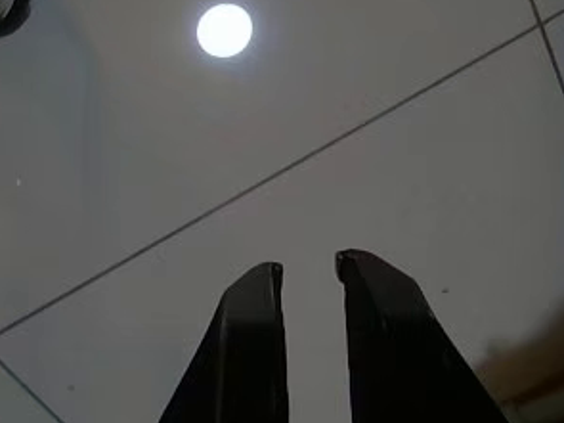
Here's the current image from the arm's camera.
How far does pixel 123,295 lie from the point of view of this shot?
about 69.7 centimetres
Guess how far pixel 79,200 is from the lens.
about 64.4 centimetres
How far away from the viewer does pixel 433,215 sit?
about 72.8 centimetres
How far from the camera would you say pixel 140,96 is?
about 61.2 centimetres
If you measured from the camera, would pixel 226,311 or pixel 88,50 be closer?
pixel 226,311
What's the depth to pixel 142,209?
about 65.9 centimetres
